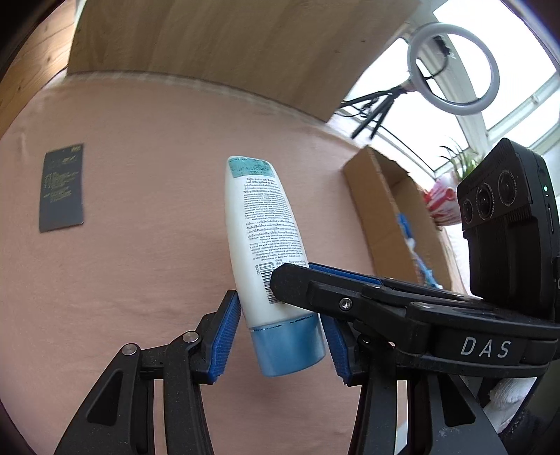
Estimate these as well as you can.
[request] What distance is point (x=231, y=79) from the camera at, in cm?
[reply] 29
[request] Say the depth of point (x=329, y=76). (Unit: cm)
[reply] 33
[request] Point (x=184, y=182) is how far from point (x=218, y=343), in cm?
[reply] 16
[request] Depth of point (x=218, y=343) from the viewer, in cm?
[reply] 7
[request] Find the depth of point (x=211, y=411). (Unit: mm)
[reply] 114
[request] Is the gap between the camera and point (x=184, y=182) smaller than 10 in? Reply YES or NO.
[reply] YES.
